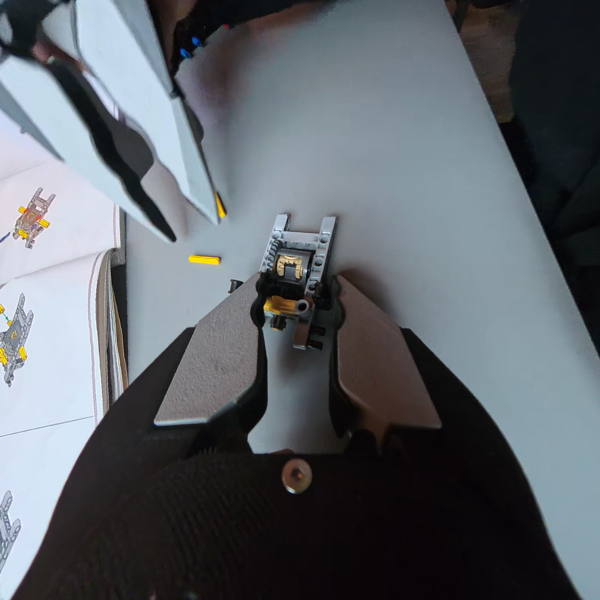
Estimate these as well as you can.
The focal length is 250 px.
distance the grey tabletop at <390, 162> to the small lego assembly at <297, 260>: 97 mm.
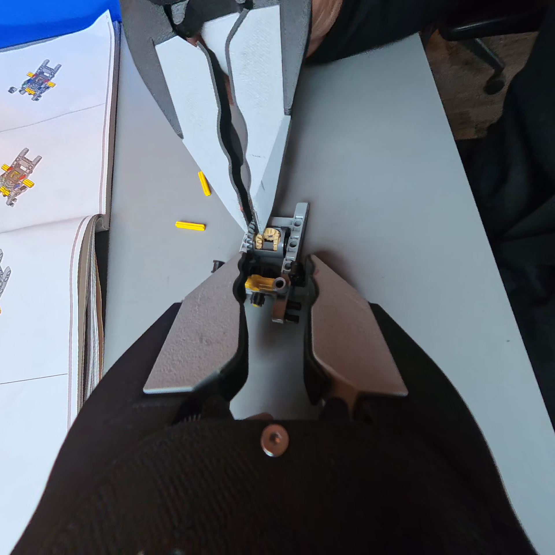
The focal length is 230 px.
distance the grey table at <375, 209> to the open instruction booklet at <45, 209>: 270 mm.
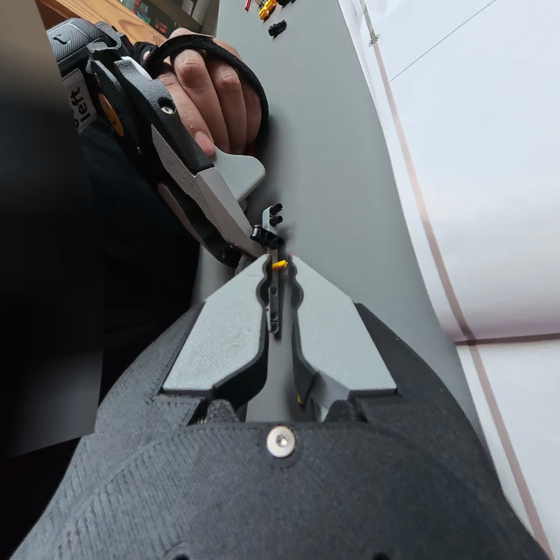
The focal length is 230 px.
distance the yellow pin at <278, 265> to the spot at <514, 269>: 116 mm.
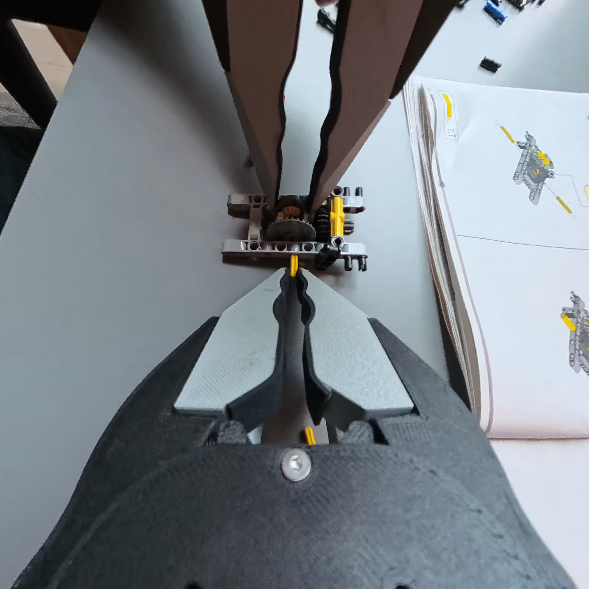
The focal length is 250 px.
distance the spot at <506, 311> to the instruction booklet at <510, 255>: 42 mm.
